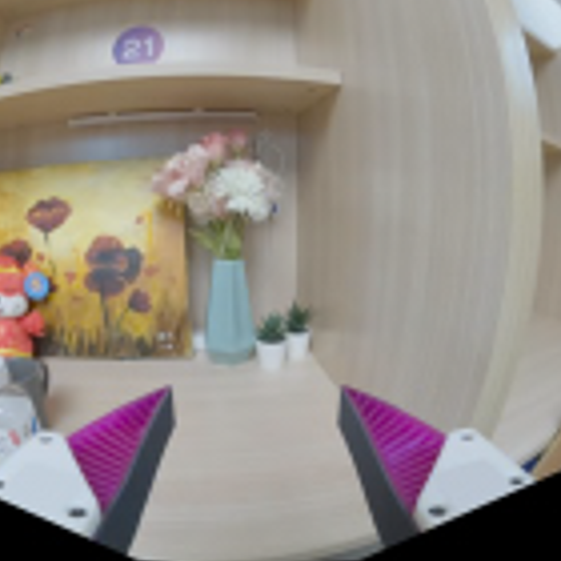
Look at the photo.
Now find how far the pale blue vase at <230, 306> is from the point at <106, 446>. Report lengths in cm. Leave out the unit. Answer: 52.3
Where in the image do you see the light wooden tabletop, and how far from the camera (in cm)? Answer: <242, 430>, 46.4 centimeters
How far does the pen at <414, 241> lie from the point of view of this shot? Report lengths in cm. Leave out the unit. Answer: Not in this picture
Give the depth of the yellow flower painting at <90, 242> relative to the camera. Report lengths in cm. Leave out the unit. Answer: 61.5
